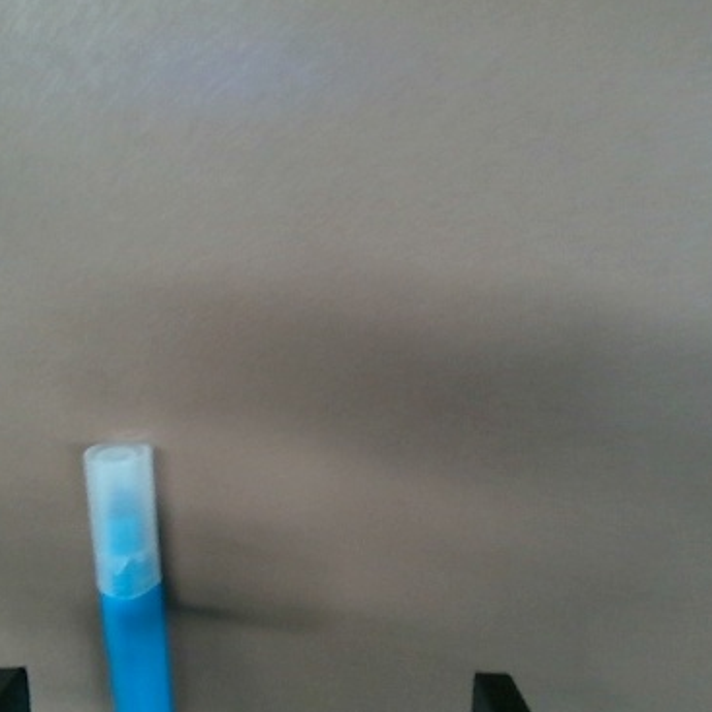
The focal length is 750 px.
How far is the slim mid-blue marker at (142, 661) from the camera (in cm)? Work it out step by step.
Real size: about 1.5 cm
Edges: (108, 664), (168, 659)
Size in pixels = sqrt((168 - 108)^2 + (664 - 659)^2) = 60 px
Depth = focal length * real size / size in pixels = 750 * 1.5 / 60 = 18.8 cm
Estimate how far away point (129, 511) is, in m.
0.18
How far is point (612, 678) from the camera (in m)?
0.20
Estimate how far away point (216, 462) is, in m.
0.18
